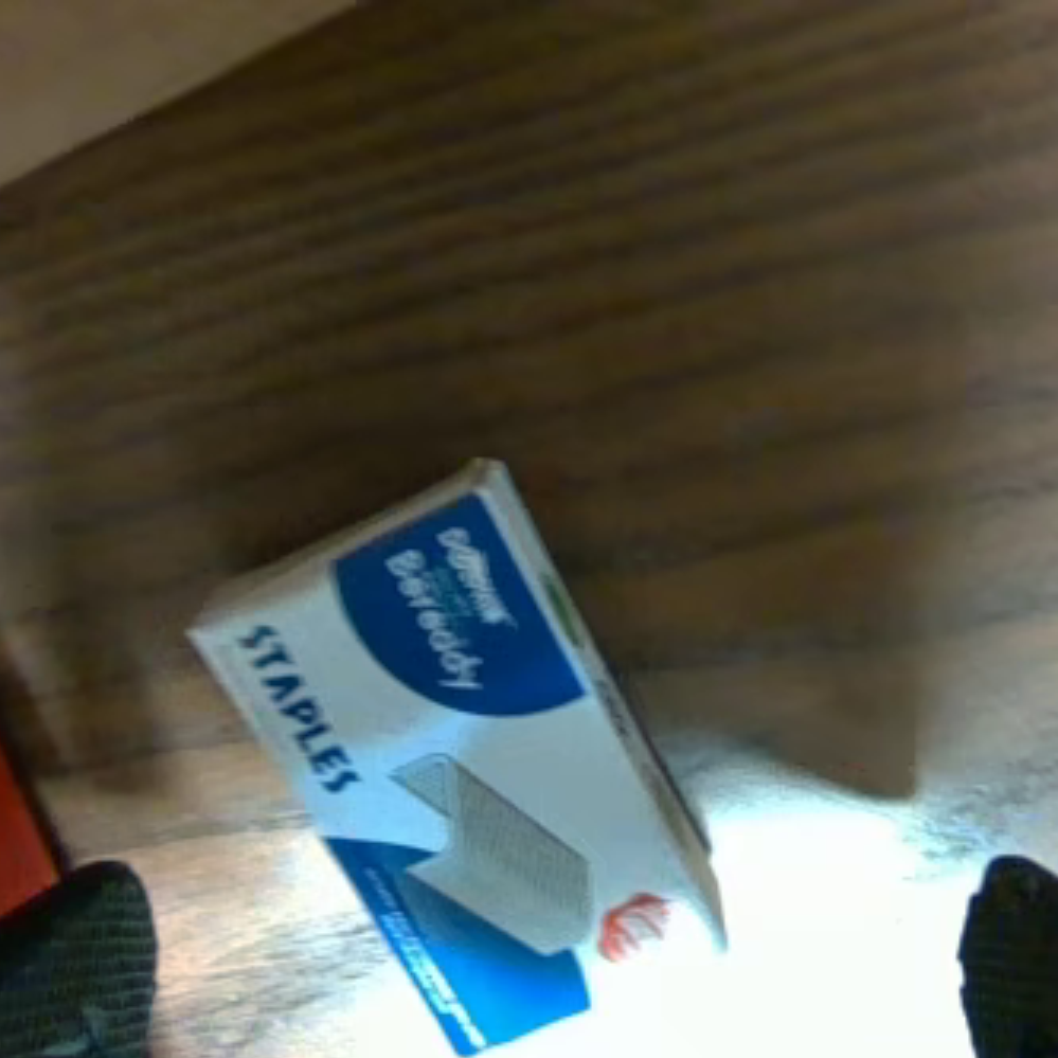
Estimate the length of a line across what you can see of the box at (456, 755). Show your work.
True size ~ 5.0 cm
Endpoints: (337, 534), (590, 1001)
Apparent size = sqrt((590 - 337)**2 + (1001 - 534)**2) = 531 px
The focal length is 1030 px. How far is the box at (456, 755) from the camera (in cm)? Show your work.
Depth = focal length * true size / apparent size = 1030 * 5.0 / 531 = 9.7 cm
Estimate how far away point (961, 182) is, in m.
0.092
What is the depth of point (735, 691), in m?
0.106
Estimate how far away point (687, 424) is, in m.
0.099
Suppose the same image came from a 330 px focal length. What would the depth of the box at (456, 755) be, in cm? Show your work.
Depth = focal length * true size / apparent size = 330 * 5.0 / 531 = 3.1 cm
